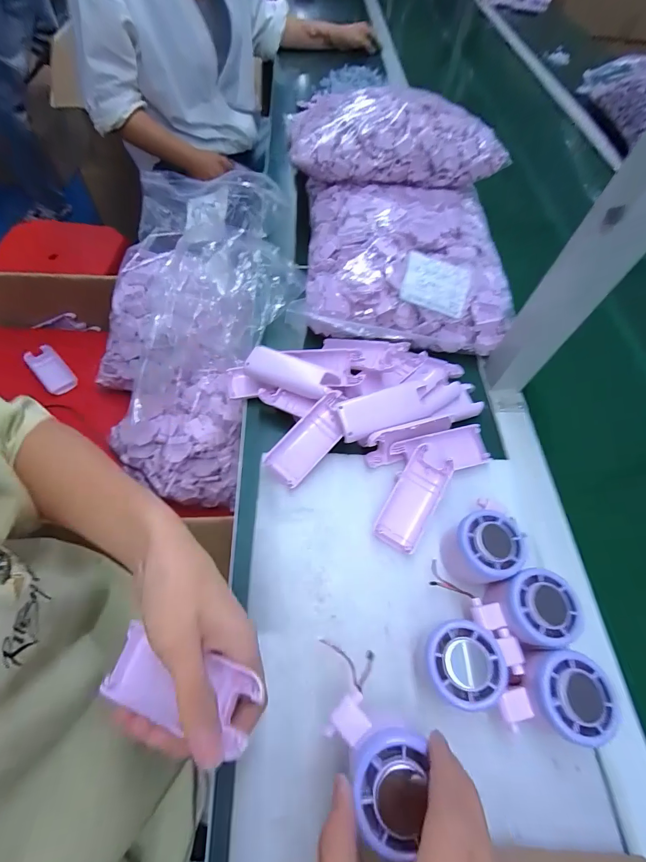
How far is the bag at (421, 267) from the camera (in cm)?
49.6
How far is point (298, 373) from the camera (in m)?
0.41
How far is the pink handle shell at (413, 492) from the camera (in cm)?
36.6
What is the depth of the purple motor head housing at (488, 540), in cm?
32.9
